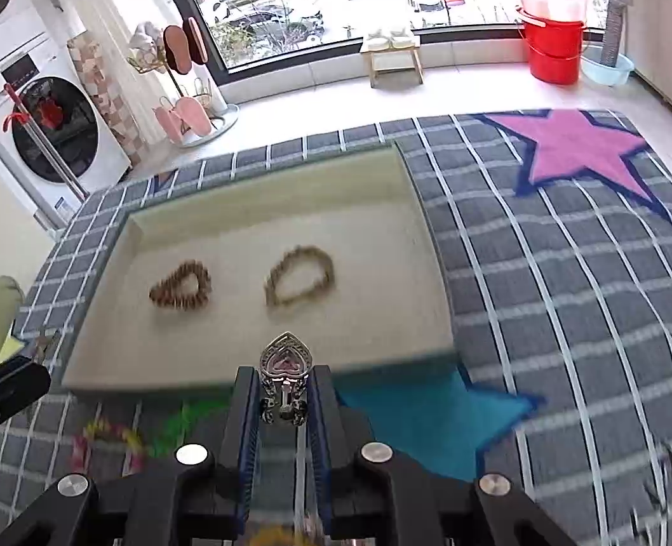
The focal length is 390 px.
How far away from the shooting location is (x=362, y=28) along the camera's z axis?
5.555 feet

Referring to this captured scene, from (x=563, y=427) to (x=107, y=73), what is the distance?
2.031 metres

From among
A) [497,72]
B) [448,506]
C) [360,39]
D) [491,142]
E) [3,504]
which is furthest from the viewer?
[360,39]

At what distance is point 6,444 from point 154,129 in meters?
1.891

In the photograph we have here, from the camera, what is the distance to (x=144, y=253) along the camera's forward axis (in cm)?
36.7

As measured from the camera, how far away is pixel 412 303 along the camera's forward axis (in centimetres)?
26.3

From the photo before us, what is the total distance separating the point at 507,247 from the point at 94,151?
1.817m

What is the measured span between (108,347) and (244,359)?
0.140 metres

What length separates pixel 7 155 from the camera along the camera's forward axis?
3.336ft

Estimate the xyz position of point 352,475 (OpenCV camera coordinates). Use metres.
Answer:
(0.004, 0.040, 0.071)

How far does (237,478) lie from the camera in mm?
66

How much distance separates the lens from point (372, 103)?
62.74 inches

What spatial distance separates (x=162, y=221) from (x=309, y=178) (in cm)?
15.9

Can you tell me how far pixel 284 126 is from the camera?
5.341 feet

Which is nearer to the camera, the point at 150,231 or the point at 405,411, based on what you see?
the point at 405,411

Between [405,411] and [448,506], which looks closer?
[448,506]

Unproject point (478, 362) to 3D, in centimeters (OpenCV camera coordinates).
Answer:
(9.0, 5.4, 22.7)

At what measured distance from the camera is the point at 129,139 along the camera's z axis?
1.697 metres

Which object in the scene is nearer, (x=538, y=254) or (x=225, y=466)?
(x=225, y=466)

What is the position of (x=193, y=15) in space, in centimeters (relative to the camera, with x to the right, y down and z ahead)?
(-66.9, -132.1, 157.1)

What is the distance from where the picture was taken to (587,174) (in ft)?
1.005

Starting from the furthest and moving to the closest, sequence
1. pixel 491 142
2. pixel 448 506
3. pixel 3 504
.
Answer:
pixel 491 142
pixel 3 504
pixel 448 506

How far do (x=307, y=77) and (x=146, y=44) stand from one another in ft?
2.691
